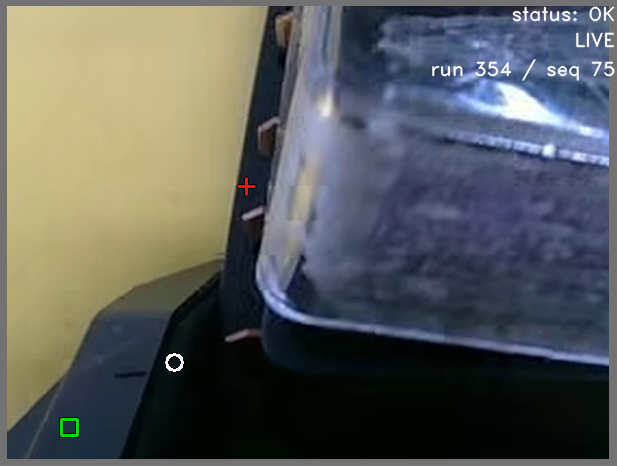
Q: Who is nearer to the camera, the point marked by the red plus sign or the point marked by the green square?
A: The point marked by the green square.
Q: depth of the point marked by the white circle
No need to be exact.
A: 7 centimetres.
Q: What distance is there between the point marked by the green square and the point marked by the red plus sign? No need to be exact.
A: 3 centimetres.
